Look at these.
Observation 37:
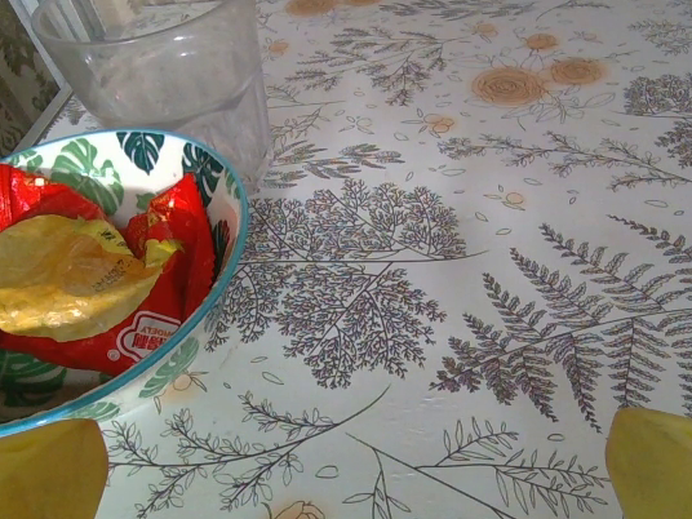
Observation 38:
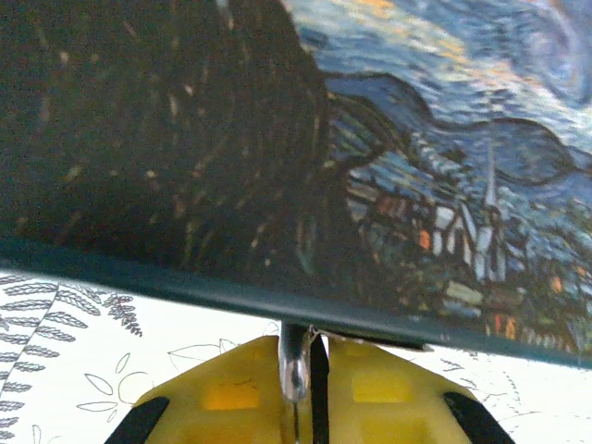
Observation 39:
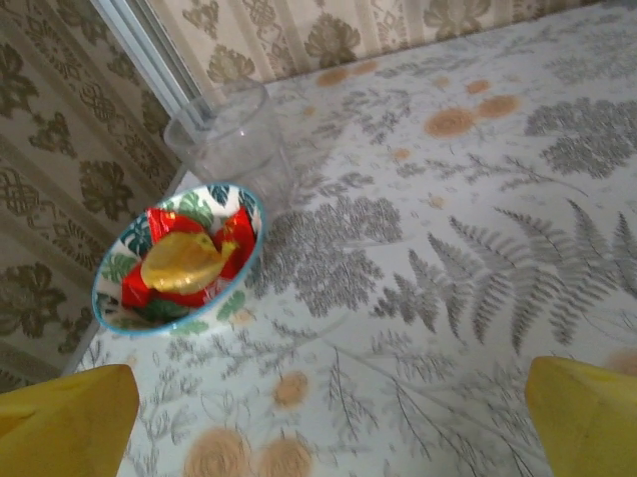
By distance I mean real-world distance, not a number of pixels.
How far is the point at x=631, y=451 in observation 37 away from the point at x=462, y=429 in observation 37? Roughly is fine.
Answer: 8 centimetres
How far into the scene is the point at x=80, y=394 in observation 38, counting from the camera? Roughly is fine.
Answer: 11 centimetres
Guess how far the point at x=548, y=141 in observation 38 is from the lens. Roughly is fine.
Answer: 7 centimetres
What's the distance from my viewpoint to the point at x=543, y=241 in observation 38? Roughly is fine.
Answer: 7 centimetres
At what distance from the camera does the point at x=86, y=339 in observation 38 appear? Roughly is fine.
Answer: 11 centimetres
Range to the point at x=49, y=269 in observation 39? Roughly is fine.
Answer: 36 centimetres
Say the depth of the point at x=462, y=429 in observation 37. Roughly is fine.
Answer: 16 centimetres
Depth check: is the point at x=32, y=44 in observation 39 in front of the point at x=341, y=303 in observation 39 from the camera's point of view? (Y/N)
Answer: N
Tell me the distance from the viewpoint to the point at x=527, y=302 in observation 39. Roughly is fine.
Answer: 21 centimetres
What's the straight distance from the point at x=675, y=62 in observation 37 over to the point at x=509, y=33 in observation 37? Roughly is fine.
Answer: 10 centimetres
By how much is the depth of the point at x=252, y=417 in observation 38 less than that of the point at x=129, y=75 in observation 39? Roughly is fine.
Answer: 41 centimetres
